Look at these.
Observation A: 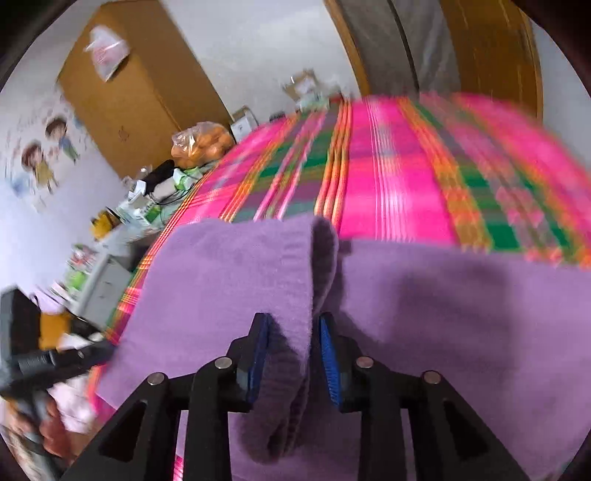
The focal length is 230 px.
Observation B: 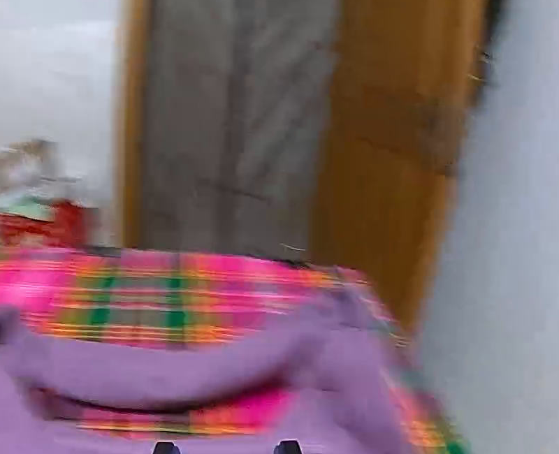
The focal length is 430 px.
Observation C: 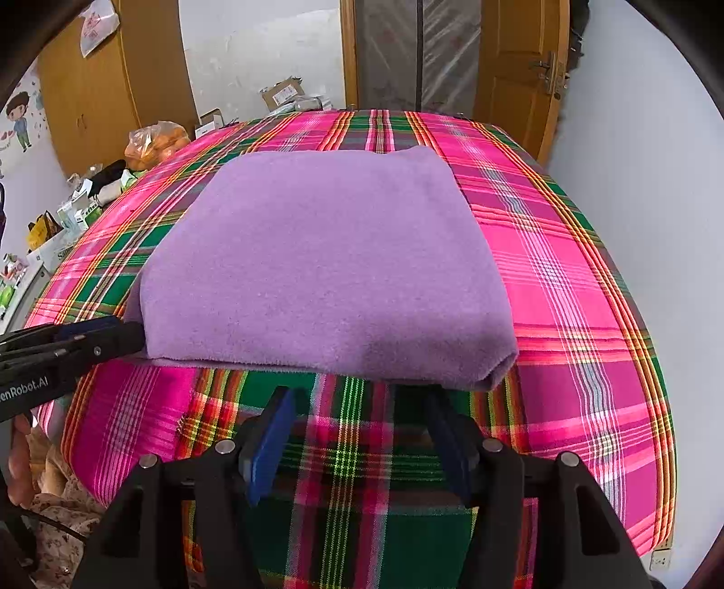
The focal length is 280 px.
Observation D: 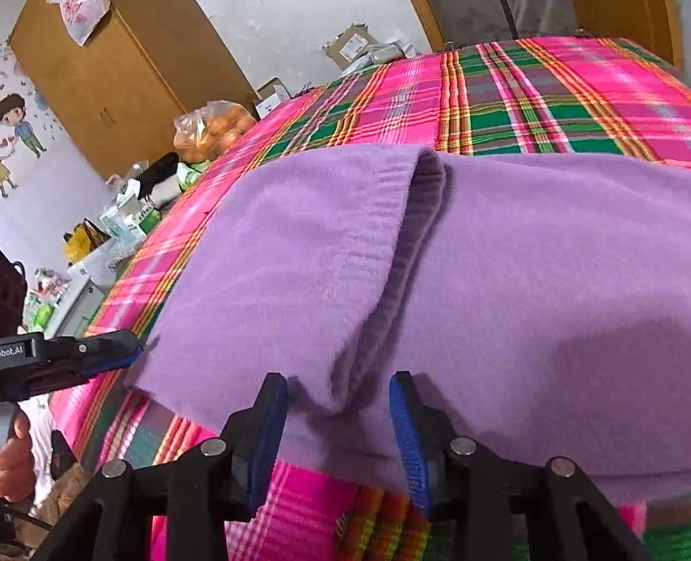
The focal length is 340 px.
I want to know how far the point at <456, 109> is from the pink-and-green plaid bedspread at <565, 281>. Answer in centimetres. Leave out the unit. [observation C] 197.0
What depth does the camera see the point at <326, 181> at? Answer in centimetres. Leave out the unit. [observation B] 181.5
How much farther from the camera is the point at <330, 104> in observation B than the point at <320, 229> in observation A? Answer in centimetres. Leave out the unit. 164.4
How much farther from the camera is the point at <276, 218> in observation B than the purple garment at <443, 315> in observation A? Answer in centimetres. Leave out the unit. 189.8
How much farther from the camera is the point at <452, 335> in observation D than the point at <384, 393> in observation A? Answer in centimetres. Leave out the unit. 7.2
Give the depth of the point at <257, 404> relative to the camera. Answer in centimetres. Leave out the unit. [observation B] 28.3
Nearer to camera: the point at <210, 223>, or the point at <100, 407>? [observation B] point at <100, 407>
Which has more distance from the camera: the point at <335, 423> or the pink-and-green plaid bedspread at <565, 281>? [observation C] pink-and-green plaid bedspread at <565, 281>
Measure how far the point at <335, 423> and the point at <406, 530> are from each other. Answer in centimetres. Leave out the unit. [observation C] 6.0
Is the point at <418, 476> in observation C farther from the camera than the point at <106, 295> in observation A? No.
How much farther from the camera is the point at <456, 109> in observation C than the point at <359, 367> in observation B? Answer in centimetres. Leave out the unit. 118.6
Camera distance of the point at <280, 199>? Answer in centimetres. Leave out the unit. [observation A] 28.6
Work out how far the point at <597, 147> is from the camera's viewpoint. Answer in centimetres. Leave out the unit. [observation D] 18.2
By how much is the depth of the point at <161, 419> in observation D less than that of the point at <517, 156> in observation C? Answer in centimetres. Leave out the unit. 16.0
